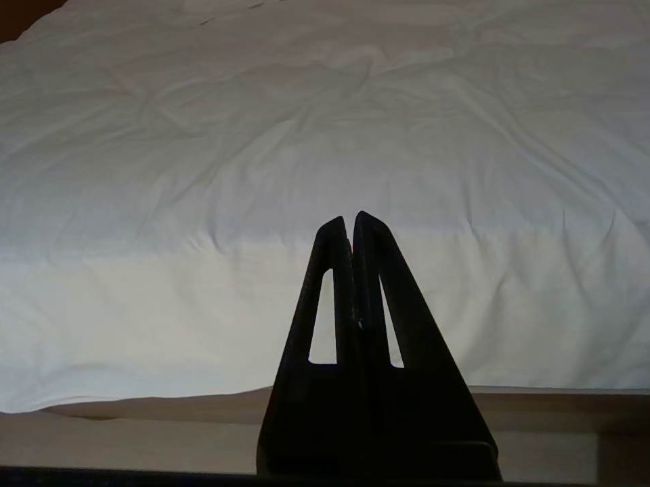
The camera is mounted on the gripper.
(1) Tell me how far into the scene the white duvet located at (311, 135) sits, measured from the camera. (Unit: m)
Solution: 0.450 m
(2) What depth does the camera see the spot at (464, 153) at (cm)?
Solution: 41.0 cm
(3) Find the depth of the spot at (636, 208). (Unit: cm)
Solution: 35.8 cm
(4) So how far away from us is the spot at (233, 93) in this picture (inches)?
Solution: 21.9 in
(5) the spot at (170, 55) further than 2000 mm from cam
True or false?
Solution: false
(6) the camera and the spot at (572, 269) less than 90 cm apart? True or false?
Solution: true
